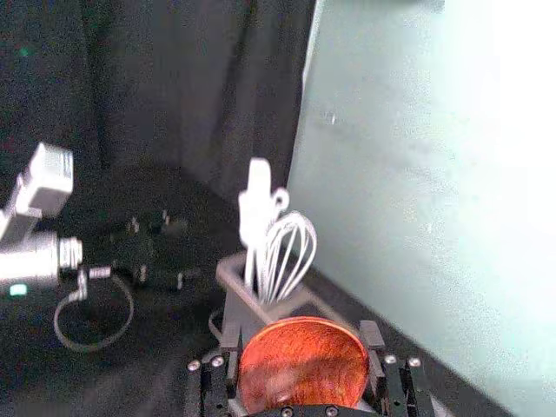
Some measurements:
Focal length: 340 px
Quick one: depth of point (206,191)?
Close to 30.5 in.

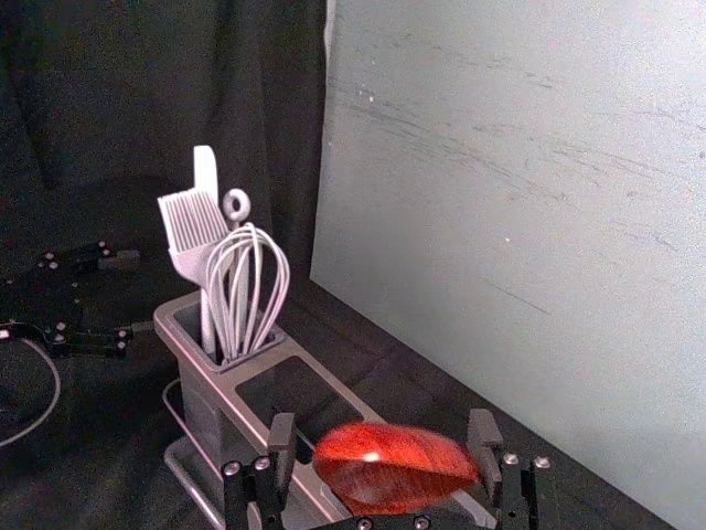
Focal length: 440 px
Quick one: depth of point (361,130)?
Close to 32.5 in.

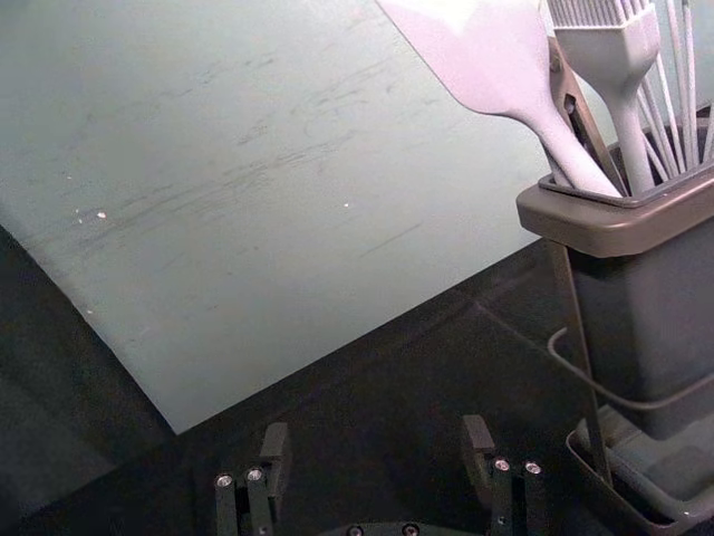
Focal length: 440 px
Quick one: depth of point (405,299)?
Close to 30.9 in.

